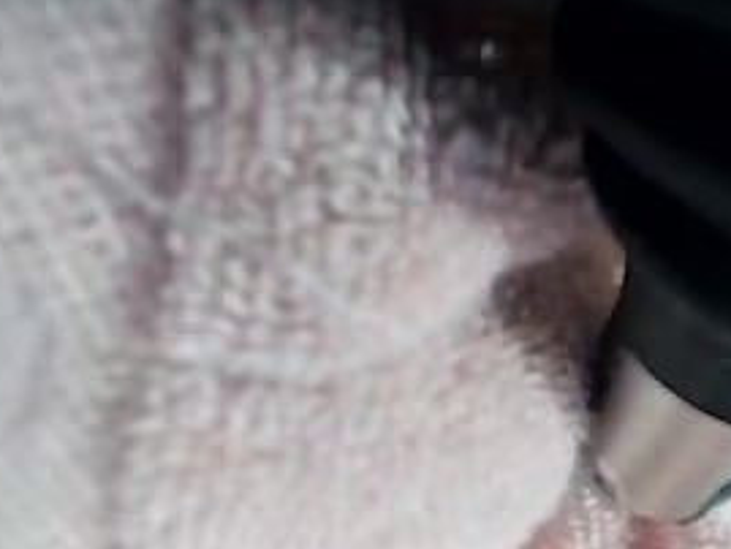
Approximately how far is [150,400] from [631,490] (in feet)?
0.18

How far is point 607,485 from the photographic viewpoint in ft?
0.30

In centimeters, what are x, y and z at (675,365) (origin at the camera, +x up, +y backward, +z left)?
(-0.9, -7.7, -2.9)

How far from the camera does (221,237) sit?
91 millimetres

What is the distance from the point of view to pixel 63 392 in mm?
94

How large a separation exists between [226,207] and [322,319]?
0.051ft

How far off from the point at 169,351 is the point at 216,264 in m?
0.01

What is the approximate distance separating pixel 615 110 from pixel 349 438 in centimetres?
4.7

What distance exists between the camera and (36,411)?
94mm

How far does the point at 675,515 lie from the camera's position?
0.09 meters

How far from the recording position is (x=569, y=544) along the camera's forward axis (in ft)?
0.31

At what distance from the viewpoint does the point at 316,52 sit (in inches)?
3.39

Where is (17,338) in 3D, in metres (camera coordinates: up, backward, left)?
(-0.007, -0.092, 0.037)

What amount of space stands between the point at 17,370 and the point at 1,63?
32 millimetres

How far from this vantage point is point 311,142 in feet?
0.29

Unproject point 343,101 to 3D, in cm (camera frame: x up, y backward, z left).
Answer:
(1.7, -8.7, 0.2)

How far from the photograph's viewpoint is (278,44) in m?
0.09
